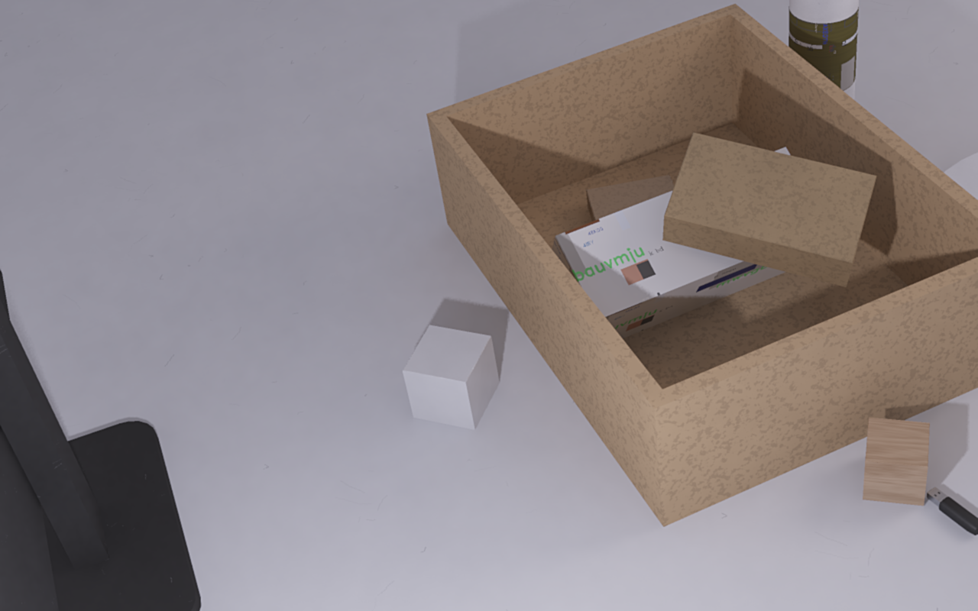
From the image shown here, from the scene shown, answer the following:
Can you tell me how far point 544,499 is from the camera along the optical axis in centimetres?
104.8

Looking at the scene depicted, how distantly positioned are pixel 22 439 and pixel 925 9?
0.98m

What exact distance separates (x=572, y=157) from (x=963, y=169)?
1.106 feet

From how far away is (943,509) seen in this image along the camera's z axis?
3.241 feet

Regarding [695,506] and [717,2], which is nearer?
[695,506]

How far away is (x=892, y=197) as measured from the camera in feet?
3.72

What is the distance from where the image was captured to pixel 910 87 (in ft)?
4.48

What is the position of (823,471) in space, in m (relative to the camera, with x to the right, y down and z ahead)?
(0.239, 0.119, 1.034)

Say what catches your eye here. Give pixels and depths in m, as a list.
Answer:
- box (769, 208): 1.076 m

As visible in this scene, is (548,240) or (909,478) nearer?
(909,478)

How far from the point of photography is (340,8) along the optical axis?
161.4 cm

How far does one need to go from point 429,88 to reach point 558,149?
0.23 m

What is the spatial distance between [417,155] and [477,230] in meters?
0.21

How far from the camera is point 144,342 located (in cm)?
123.5

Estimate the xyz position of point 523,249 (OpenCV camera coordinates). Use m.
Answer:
(0.026, -0.042, 1.091)

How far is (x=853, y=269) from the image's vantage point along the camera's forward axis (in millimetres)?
1184

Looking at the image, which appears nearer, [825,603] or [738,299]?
[825,603]

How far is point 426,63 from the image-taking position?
150.7 centimetres
